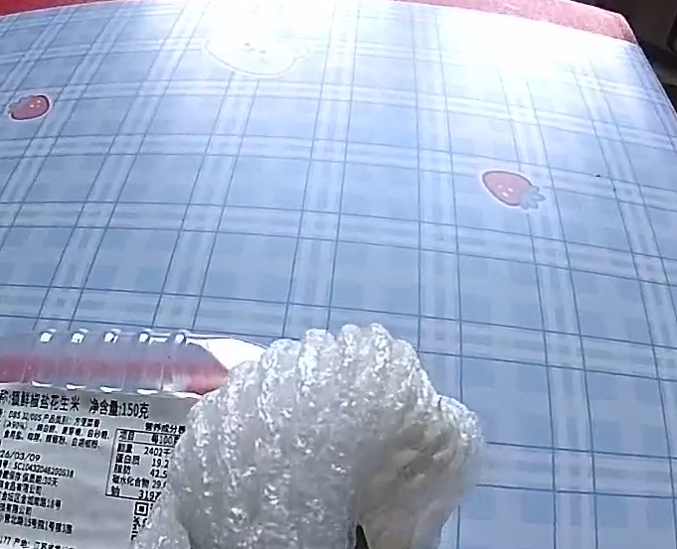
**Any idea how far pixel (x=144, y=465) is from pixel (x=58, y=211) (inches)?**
6.5in

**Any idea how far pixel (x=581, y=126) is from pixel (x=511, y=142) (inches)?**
2.1in

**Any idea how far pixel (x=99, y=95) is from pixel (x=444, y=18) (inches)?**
9.0in

